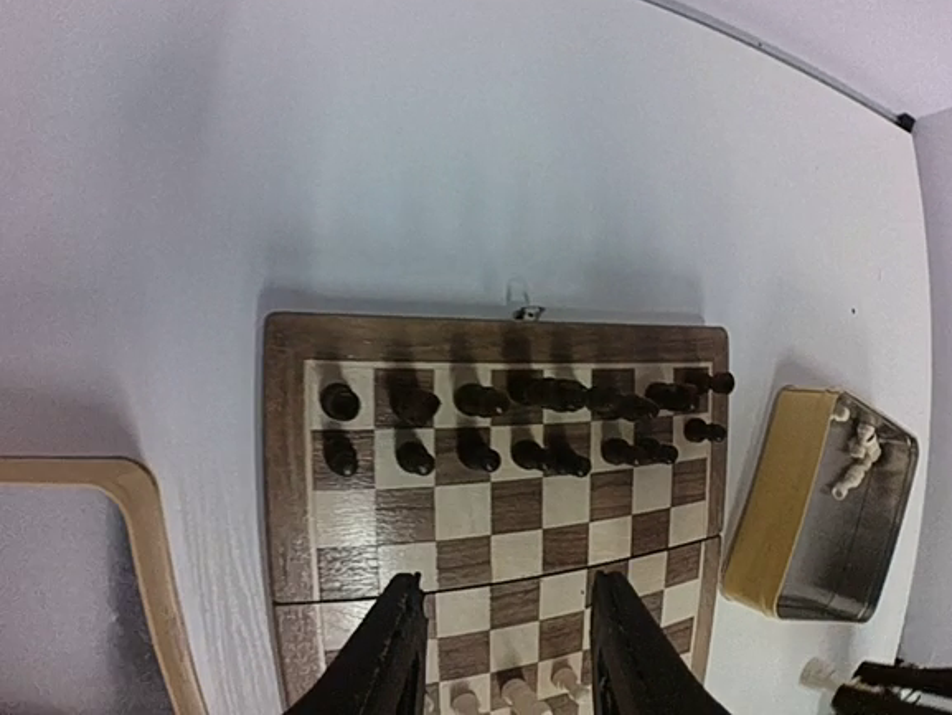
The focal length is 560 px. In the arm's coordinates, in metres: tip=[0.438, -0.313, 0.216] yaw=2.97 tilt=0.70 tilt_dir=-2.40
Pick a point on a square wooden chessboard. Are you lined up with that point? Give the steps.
Square wooden chessboard: at (507, 545)
Going straight down, the gripper lands at: (342, 457)
Error right in the picture ≈ 0.090 m
Error up in the picture ≈ -0.056 m
Picture right, in the arm's axes = (cos(yaw), sin(yaw)) = (cos(2.97), sin(2.97)) = (-0.985, 0.171)
Picture up, in the arm's axes = (-sin(yaw), cos(yaw)) = (-0.171, -0.985)
Move = error right · picture right + error up · picture up = 0.090 · (-0.985, 0.171) + (-0.056) · (-0.171, -0.985) = (-0.079, 0.071) m
Target = tip + move = (0.438, -0.313) + (-0.079, 0.071) = (0.359, -0.242) m
Distance to move = √((-0.079)² + 0.071²) = 0.106 m
Lined up (within 0.02 m)? 0.106 ≥ 0.02, so no
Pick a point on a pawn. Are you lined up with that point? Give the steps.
Pawn: at (416, 459)
Going straight down, the gripper lands at: (342, 457)
Error right in the picture ≈ 0.035 m
Error up in the picture ≈ -0.002 m
Picture right, in the arm's axes = (cos(yaw), sin(yaw)) = (cos(2.97), sin(2.97)) = (-0.985, 0.171)
Picture up, in the arm's axes = (-sin(yaw), cos(yaw)) = (-0.171, -0.985)
Move = error right · picture right + error up · picture up = 0.035 · (-0.985, 0.171) + (-0.002) · (-0.171, -0.985) = (-0.034, 0.008) m
Target = tip + move = (0.438, -0.313) + (-0.034, 0.008) = (0.404, -0.305) m
Distance to move = √((-0.034)² + 0.008²) = 0.035 m
Lined up (within 0.02 m)? 0.035 ≥ 0.02, so no
